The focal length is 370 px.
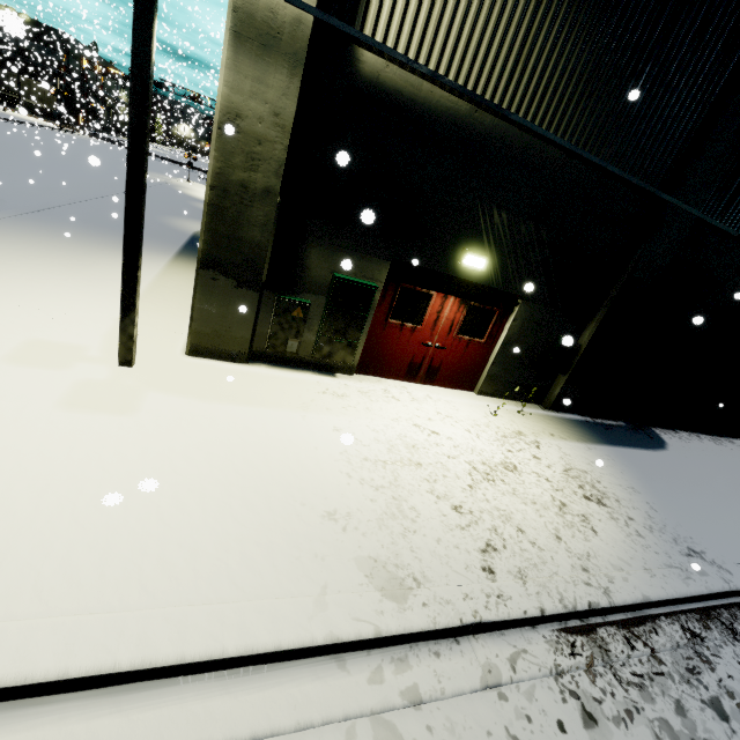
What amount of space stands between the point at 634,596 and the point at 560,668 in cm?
151

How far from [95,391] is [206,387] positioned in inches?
51.1

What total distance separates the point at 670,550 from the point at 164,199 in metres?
24.4

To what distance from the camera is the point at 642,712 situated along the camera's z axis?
3381 mm

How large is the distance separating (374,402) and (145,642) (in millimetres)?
4576

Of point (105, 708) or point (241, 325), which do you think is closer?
point (105, 708)

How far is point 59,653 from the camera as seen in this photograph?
89.9 inches

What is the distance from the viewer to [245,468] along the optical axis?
4.20 meters

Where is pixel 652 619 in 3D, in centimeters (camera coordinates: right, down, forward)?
(331, 291, 433)

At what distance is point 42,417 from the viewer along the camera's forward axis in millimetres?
3957

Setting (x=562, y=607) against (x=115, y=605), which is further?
(x=562, y=607)

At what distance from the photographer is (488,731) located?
2887mm

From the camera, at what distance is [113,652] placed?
2.37 metres

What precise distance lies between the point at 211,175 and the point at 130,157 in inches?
39.8

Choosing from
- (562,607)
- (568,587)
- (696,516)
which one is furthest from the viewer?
(696,516)

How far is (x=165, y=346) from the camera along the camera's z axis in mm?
6105

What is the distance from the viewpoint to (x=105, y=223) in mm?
11852

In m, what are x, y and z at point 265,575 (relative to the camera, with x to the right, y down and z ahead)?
(-0.90, 1.76, 3.17)

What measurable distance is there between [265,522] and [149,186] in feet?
85.1

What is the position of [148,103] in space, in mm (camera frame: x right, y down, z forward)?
(-2408, -2898, 4023)

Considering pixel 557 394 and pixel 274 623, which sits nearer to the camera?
pixel 274 623

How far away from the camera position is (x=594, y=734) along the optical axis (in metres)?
3.10

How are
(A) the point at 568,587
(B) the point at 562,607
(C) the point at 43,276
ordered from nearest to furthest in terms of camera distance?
(B) the point at 562,607 → (A) the point at 568,587 → (C) the point at 43,276
